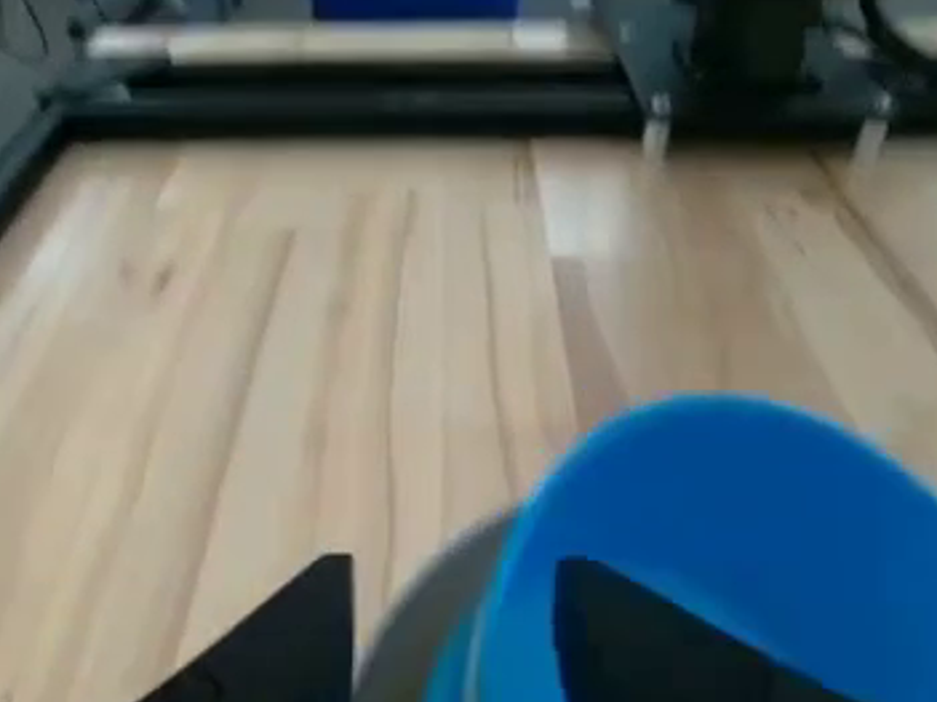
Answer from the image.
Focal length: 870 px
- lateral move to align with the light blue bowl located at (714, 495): Right 2.2 inches.
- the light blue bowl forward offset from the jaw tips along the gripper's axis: 2.3 inches.
